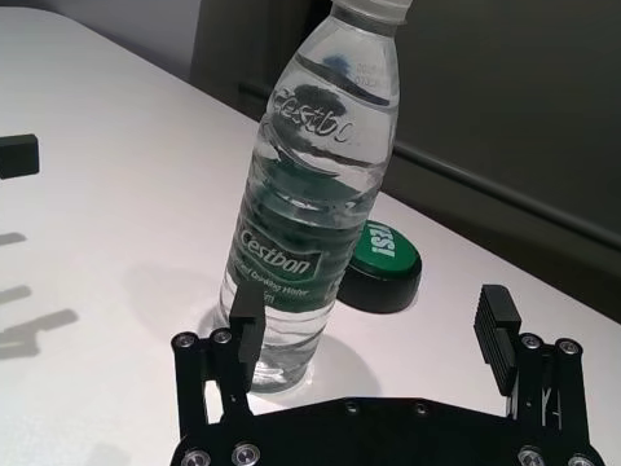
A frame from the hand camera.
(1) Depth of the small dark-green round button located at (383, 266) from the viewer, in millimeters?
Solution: From where the picture was taken, the small dark-green round button located at (383, 266) is about 378 mm away.
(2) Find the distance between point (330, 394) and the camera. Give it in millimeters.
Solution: Point (330, 394) lies at roughly 312 mm from the camera.
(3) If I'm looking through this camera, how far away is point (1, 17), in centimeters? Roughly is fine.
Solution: Point (1, 17) appears at a camera distance of 67 cm.
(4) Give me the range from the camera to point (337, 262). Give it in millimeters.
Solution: The range from the camera to point (337, 262) is 251 mm.
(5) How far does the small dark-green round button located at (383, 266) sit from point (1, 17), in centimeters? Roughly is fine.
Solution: A straight line from point (1, 17) to the small dark-green round button located at (383, 266) would be 61 cm long.
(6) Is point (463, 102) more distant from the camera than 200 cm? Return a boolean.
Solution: false
